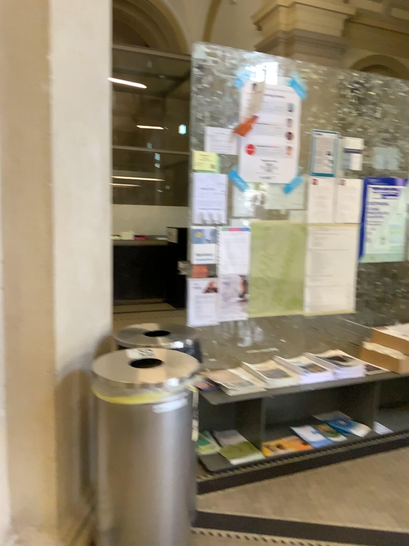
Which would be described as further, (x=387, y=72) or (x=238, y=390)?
(x=387, y=72)

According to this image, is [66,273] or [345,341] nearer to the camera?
[66,273]

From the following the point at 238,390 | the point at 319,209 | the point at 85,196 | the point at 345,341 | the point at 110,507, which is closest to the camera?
the point at 110,507

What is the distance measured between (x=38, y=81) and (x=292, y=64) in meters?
1.87

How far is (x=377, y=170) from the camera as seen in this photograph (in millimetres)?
3176

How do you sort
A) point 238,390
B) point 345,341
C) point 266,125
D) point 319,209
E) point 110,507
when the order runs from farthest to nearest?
1. point 345,341
2. point 319,209
3. point 266,125
4. point 238,390
5. point 110,507

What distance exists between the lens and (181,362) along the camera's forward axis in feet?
5.31

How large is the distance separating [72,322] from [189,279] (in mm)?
1162

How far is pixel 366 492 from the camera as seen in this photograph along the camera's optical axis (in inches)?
93.3

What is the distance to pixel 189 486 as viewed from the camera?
1.68 metres

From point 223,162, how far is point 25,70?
4.77 feet

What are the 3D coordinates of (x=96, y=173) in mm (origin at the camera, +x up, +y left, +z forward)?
(404, 449, 1854)

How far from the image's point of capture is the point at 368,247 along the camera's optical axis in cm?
323

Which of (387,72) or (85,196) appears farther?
(387,72)

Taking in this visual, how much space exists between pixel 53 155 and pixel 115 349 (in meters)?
0.76

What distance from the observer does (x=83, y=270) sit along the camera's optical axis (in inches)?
69.0

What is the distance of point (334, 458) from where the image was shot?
2.68 metres

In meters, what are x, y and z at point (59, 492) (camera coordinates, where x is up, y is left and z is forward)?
(-0.79, 0.52, 1.62)

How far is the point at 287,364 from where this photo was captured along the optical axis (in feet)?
9.51

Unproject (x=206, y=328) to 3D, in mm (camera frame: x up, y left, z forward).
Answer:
(-356, -8, 2828)

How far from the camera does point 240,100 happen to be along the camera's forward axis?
2.72m

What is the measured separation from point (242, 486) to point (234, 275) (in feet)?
3.94

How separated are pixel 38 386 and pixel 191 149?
5.38 ft
